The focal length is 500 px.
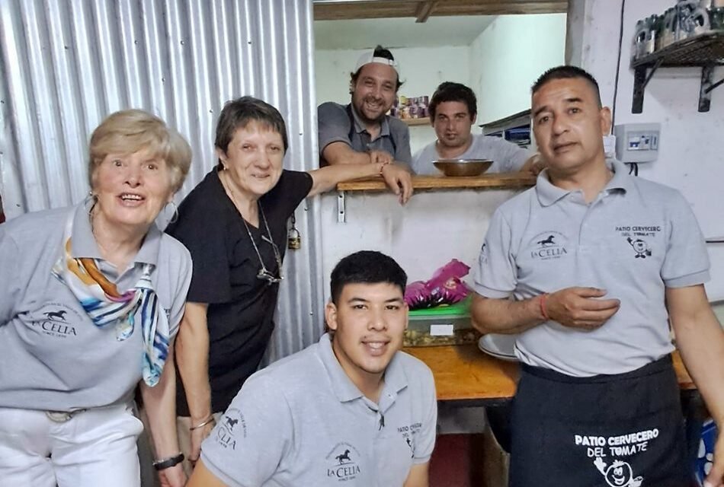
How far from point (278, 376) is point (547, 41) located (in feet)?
9.04

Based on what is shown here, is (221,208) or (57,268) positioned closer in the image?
(57,268)

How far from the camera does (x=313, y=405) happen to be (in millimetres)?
1050

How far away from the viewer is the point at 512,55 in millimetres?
3736

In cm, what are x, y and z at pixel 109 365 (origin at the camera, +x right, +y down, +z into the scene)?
(-58, 28, 115)

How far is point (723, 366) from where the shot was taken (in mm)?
1299

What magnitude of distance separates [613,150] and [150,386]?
1667 millimetres

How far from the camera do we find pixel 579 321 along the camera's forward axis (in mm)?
1212

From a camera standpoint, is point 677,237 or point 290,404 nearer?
point 290,404

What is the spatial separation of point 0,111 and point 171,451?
1234 millimetres

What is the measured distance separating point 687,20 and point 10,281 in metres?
1.90

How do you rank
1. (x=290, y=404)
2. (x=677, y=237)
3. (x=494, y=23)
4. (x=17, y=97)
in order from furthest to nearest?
(x=494, y=23)
(x=17, y=97)
(x=677, y=237)
(x=290, y=404)

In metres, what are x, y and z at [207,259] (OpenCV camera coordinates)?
(-0.39, 0.04, 1.28)

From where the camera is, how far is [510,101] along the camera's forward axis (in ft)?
12.5

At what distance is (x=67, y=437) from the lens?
116 cm

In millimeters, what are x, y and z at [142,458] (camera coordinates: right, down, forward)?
(-790, 774, 1809)

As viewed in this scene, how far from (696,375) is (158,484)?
1.79 m

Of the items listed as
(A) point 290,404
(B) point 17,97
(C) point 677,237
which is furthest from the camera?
(B) point 17,97

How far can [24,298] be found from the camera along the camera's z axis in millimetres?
1091

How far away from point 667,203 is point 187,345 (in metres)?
1.30

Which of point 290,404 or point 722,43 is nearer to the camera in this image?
point 290,404

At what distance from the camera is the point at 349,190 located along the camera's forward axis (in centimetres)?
176

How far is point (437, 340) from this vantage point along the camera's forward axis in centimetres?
177
